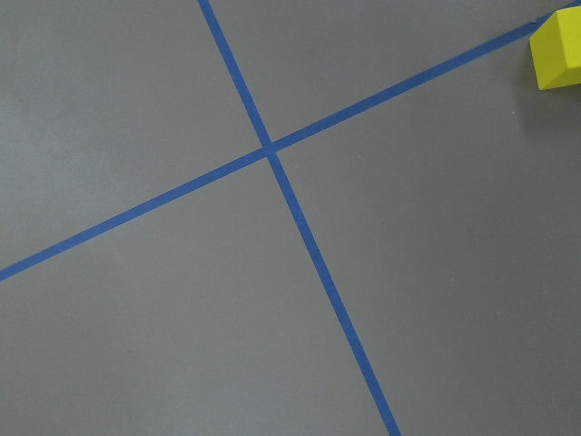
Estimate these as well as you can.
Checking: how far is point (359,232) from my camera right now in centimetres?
around 40 centimetres
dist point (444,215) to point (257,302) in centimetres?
around 19 centimetres
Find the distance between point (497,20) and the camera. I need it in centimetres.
around 39 centimetres
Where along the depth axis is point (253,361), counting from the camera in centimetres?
around 40 centimetres
